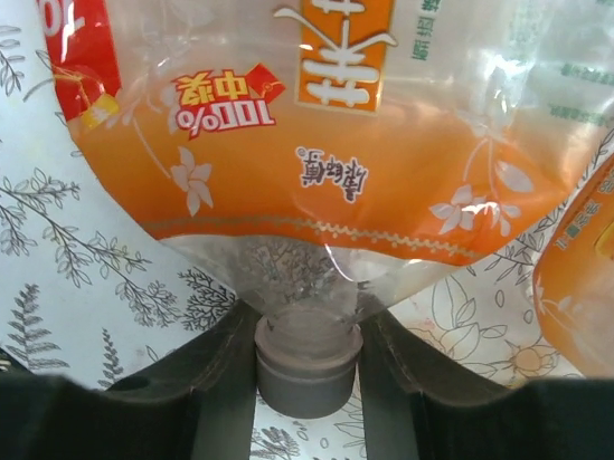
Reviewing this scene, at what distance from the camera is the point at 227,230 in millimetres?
101

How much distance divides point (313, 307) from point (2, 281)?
0.375 feet

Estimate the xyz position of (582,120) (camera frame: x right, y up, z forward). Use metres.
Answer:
(0.063, 0.025, 0.099)

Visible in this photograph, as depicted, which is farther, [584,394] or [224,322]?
[224,322]

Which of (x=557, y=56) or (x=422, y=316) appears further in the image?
(x=422, y=316)

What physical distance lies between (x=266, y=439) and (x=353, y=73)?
14.7cm

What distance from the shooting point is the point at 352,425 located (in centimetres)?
18.0

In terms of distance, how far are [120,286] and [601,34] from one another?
15.6cm

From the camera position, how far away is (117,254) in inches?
5.93

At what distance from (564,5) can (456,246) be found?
56mm

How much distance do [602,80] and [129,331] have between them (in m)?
0.161

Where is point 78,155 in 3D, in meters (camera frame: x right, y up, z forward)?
(-0.072, 0.023, 0.140)

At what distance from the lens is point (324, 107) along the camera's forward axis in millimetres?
104

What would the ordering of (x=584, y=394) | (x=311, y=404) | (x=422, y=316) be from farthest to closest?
(x=422, y=316) → (x=311, y=404) → (x=584, y=394)

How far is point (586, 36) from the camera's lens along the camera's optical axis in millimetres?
95

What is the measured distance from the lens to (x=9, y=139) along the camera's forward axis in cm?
13.7

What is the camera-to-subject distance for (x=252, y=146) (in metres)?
0.099

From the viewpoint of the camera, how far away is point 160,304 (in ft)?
0.516

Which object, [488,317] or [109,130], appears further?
[488,317]

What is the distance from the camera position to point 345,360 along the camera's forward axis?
0.115 meters

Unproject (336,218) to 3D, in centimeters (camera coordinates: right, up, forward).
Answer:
(0.7, 0.3, 9.9)

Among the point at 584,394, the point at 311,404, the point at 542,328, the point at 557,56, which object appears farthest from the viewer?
the point at 542,328

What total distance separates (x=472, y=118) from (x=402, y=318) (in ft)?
0.282
